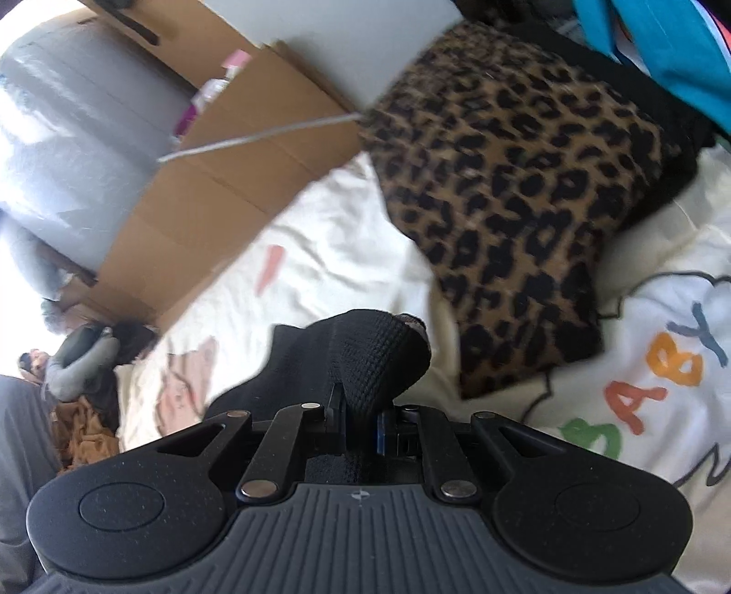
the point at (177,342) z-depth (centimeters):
56.0
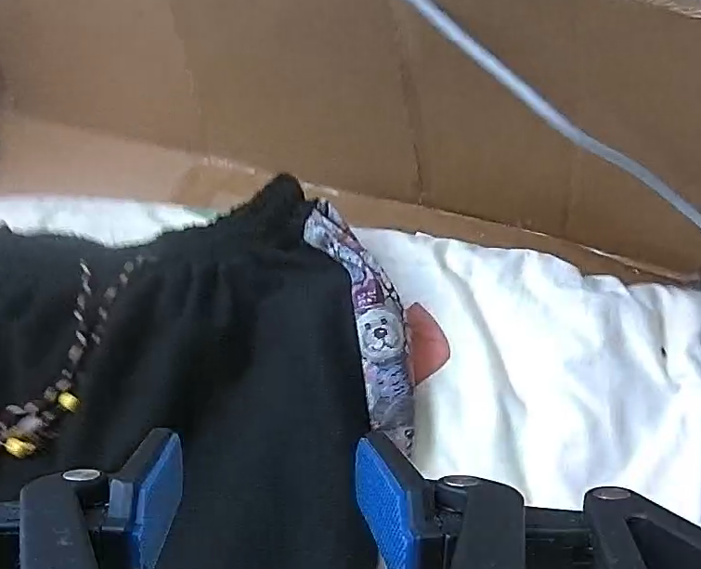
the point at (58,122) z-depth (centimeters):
68.6
